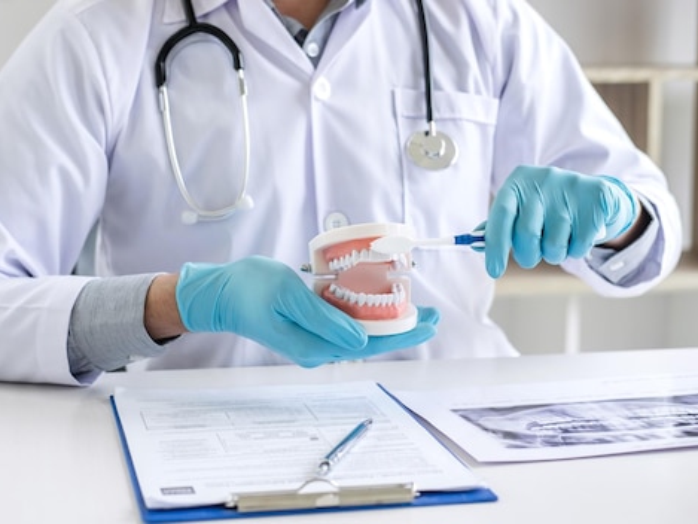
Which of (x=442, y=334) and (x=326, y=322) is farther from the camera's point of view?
(x=442, y=334)

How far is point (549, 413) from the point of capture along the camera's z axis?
43.1 inches

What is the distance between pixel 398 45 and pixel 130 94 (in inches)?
14.0

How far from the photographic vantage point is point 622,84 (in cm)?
252

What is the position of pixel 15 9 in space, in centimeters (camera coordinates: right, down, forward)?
(-64, -49, 231)

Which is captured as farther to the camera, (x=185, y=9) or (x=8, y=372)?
(x=185, y=9)

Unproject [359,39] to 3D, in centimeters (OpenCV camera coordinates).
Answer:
(1, -28, 151)

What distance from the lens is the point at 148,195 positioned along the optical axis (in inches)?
56.9

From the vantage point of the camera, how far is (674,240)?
1.54 meters

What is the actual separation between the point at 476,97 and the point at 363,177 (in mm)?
198

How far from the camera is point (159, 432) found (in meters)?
1.02

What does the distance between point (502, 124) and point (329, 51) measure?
30 centimetres

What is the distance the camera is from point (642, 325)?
2.82 meters

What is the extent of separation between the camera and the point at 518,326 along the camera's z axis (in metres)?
2.73

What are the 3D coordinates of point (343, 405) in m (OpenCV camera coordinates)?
(-0.01, 0.13, 1.11)

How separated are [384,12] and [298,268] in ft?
1.18

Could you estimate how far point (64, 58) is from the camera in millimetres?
1406

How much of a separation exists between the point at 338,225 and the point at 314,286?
36 cm

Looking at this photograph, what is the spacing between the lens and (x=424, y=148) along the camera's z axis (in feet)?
4.94

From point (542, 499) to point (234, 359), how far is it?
65 cm

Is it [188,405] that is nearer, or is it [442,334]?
[188,405]
